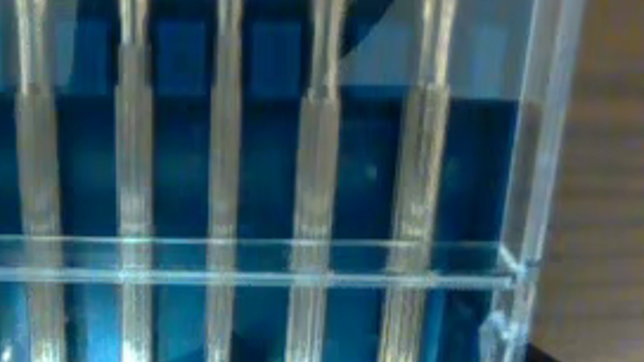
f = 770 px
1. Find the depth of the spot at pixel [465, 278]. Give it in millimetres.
~77 mm.
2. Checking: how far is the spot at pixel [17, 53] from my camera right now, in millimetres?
~65 mm.
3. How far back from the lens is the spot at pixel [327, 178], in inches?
~2.9 in.
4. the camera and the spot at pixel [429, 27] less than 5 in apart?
Yes.
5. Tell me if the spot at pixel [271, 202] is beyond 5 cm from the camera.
Yes.
